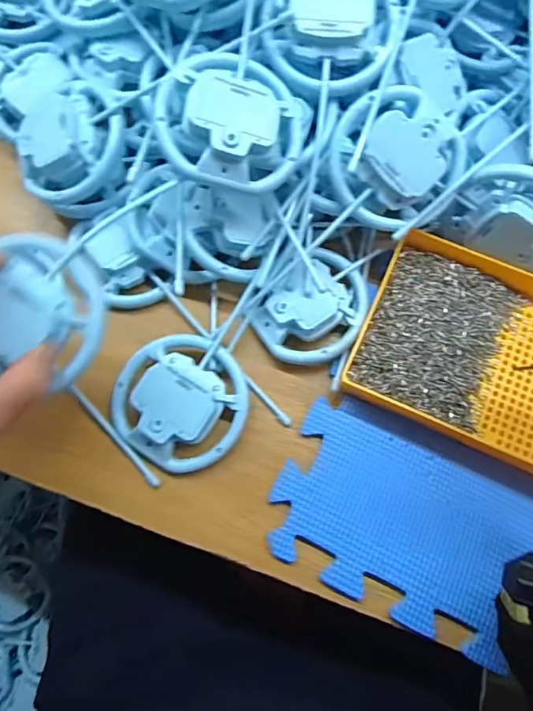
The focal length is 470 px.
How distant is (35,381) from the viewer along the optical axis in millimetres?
292

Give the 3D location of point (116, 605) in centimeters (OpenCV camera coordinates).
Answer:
(-13.5, 22.8, 45.6)

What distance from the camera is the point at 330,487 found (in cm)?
36.5

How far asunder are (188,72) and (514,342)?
0.33m

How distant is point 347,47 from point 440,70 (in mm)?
81

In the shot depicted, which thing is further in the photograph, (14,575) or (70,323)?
(14,575)

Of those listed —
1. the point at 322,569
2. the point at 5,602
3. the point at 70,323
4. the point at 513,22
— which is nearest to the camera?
the point at 70,323

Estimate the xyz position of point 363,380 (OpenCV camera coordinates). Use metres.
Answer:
(0.076, 0.019, 0.364)

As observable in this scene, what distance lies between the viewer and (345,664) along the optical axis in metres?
0.46

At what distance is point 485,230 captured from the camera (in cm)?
36.2

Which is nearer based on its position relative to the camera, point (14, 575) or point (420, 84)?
point (420, 84)

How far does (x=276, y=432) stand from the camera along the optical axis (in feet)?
1.26

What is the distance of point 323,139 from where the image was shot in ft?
1.15

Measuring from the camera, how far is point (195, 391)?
0.36 m

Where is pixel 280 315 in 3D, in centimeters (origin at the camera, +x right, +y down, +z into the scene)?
(1.2, -3.2, 37.6)

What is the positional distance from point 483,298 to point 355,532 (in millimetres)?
216

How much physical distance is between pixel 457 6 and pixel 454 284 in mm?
223

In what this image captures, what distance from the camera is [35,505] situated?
808 mm

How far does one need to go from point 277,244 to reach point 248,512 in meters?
0.21

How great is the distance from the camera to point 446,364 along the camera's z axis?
1.180ft

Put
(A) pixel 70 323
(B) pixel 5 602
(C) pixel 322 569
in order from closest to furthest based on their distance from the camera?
(A) pixel 70 323
(C) pixel 322 569
(B) pixel 5 602

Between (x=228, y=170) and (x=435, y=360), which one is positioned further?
(x=435, y=360)

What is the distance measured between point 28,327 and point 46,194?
0.15 metres
